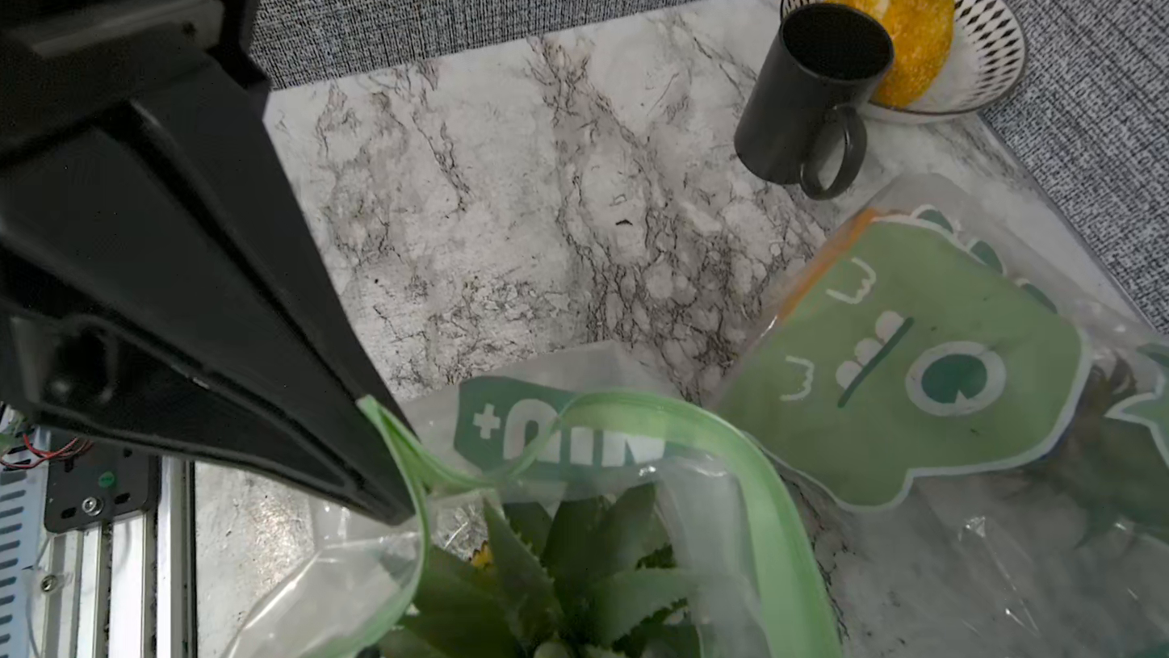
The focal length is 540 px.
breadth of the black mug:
8 centimetres.
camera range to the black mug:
43 centimetres.
